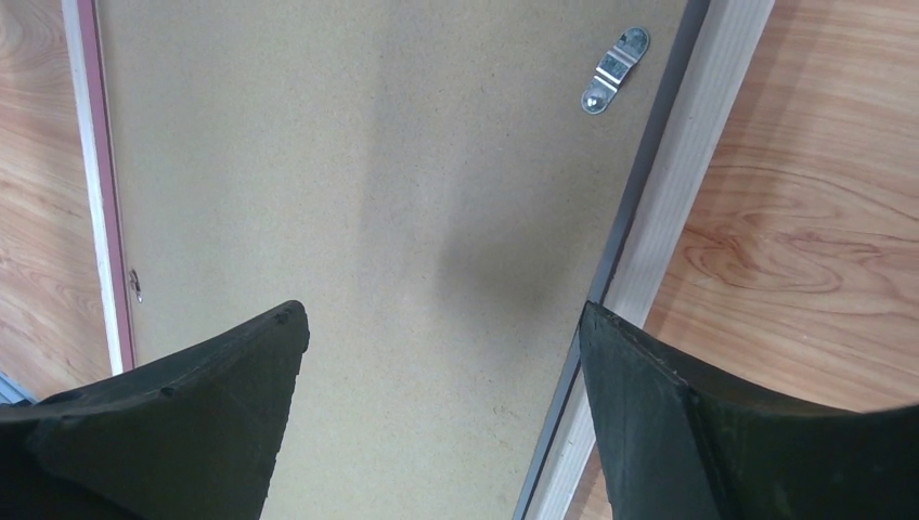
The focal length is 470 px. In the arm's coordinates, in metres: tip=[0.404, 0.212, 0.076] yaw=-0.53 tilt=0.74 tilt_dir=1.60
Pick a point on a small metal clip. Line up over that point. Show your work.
Small metal clip: pixel (613, 67)
Going straight down, the gripper lands at: (486, 276)
Gap right in the image: about 0.042 m
Gap up in the image: about 0.076 m
Image right, in the arm's axes = (cos(yaw), sin(yaw)) = (cos(-0.53), sin(-0.53)) = (0.863, -0.506)
Image up, in the arm's axes = (-sin(yaw), cos(yaw)) = (0.506, 0.863)
Move = gap right * image right + gap up * image up = 0.042 * (0.863, -0.506) + 0.076 * (0.506, 0.863) = (0.075, 0.044) m
Goal = tip + move = (0.404, 0.212) + (0.075, 0.044) = (0.479, 0.256) m
Distance to move = sqrt(0.075^2 + 0.044^2) = 0.087 m
Lined up already (within 0.02 m)? 0.087 >= 0.02, so no
